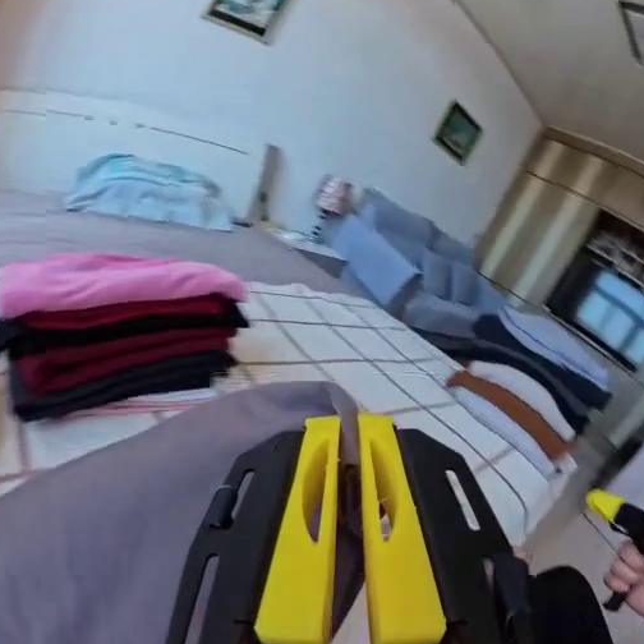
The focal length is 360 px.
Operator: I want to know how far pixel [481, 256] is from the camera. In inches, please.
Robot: 170.3 inches.
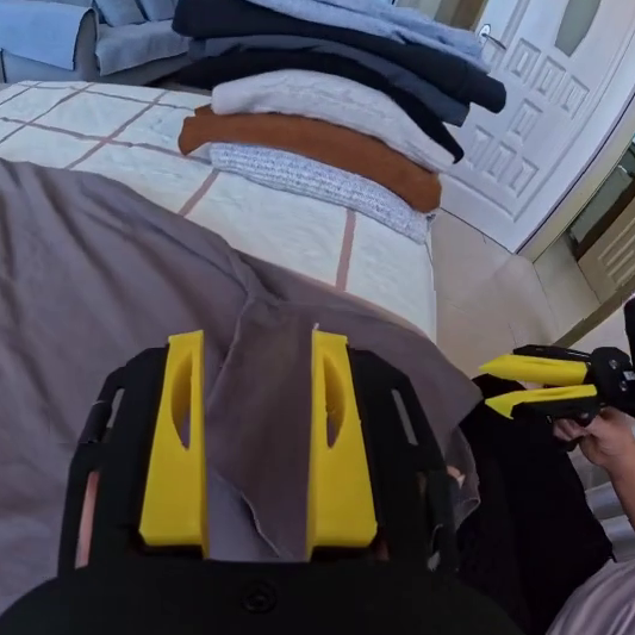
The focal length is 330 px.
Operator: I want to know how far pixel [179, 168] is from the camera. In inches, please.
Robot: 17.3 inches.
